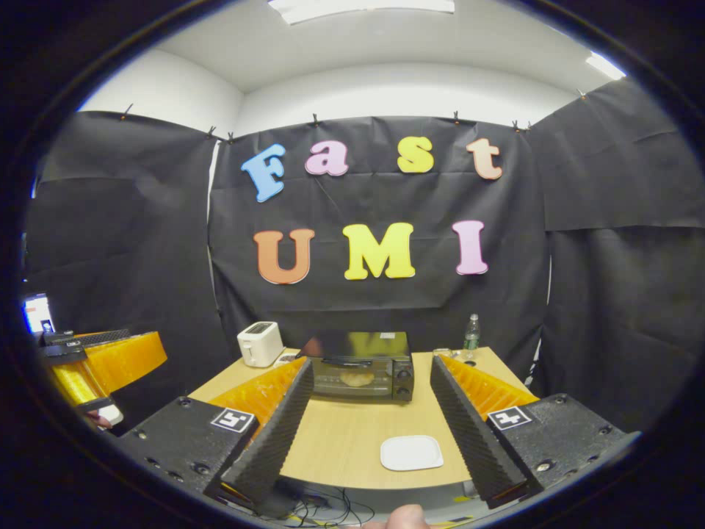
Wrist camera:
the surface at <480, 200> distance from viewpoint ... 1.09 m
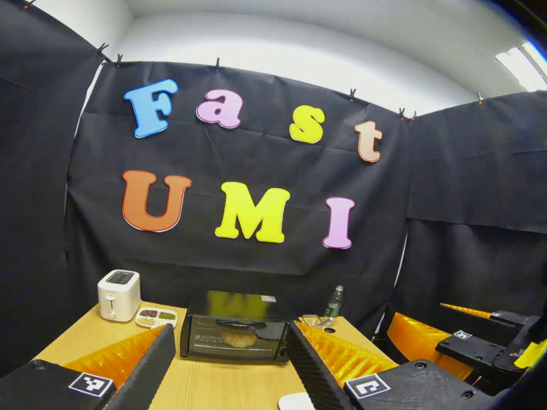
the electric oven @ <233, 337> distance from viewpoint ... 0.56 m
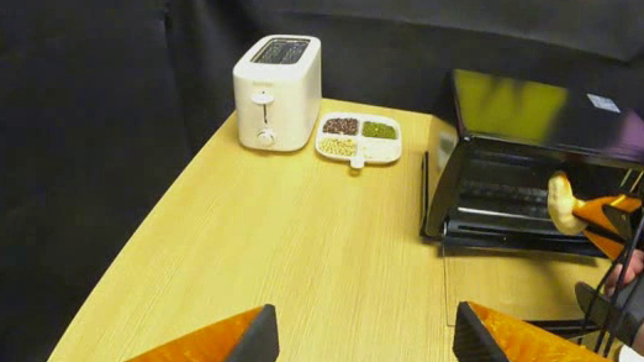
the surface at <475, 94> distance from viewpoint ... 0.47 m
